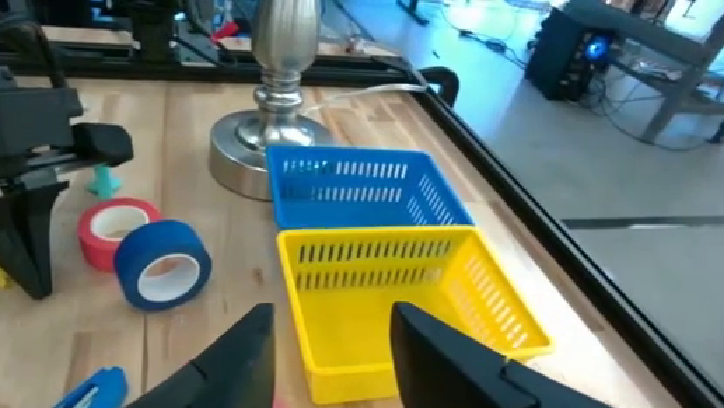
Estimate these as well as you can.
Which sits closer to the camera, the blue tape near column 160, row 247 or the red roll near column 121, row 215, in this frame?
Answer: blue tape
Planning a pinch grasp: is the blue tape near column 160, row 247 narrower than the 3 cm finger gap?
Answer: No.
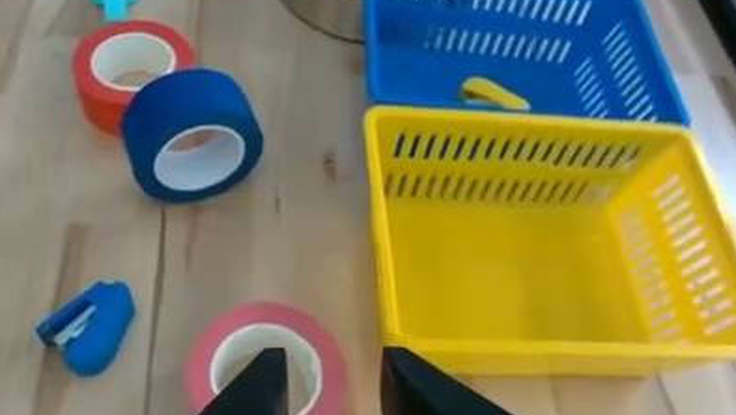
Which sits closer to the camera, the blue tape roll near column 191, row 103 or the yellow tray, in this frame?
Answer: blue tape roll
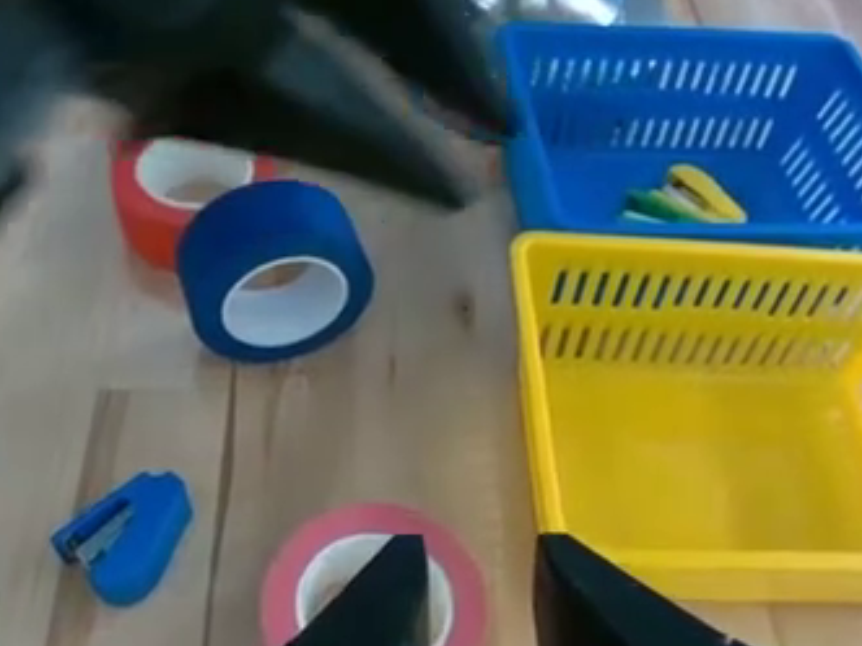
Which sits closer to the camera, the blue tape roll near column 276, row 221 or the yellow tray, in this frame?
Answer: blue tape roll
